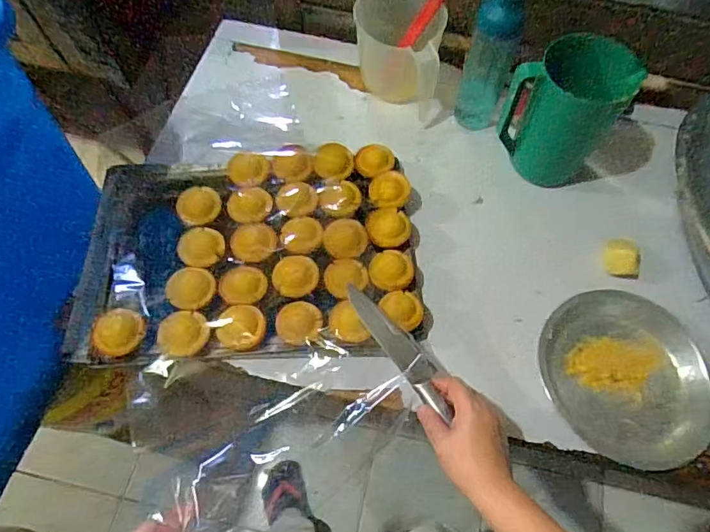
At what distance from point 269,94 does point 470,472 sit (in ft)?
2.317

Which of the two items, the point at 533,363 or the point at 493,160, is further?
the point at 493,160

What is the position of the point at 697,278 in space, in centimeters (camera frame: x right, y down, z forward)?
(51.6, 1.9, 70.3)

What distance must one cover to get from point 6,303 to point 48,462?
74.1 cm

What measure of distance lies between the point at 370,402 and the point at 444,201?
37.3 cm

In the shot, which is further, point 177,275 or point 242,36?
point 242,36

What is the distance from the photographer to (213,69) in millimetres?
909

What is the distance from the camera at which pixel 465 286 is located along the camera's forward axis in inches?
28.31

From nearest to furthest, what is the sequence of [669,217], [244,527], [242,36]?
[669,217] → [242,36] → [244,527]

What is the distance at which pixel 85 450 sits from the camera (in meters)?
1.286

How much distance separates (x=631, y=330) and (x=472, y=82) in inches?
18.05

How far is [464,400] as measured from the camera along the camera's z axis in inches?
20.49

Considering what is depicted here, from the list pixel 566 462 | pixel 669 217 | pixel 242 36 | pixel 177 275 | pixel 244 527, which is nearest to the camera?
pixel 566 462

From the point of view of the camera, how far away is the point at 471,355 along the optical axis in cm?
67.9

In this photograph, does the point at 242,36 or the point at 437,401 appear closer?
the point at 437,401

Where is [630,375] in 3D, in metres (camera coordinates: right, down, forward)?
(0.379, 0.150, 0.646)

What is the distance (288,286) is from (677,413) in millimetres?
550

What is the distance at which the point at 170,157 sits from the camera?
2.750ft

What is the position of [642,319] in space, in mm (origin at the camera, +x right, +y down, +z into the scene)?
(404, 76, 661)

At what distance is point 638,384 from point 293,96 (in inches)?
28.53

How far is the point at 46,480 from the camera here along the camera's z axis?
122.1 cm

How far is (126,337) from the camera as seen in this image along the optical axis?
0.637 meters

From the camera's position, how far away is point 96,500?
129.3 cm
